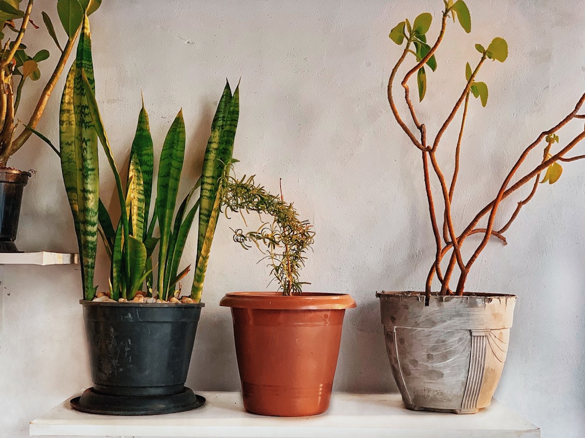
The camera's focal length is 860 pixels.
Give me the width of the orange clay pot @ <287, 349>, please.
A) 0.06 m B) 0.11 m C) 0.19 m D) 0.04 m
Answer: C
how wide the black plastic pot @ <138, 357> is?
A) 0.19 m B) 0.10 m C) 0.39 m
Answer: A
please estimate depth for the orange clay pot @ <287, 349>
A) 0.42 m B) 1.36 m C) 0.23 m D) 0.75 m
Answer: B
